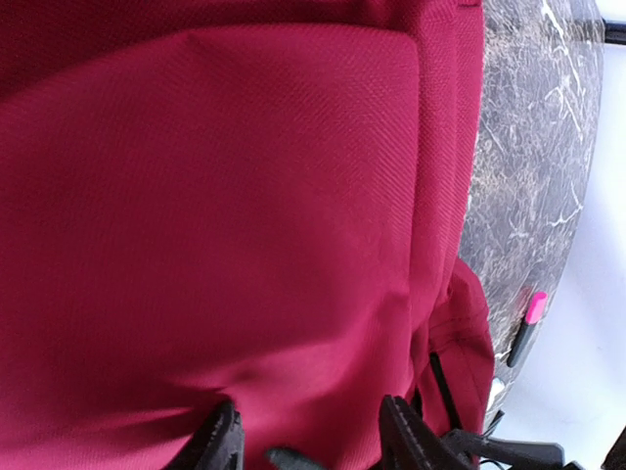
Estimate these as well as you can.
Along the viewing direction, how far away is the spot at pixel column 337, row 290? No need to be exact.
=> 100 millimeters
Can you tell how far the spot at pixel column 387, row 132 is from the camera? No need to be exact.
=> 81 millimeters
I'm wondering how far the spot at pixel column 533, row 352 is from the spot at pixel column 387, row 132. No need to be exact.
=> 584 millimeters
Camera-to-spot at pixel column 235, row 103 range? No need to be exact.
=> 62 millimeters
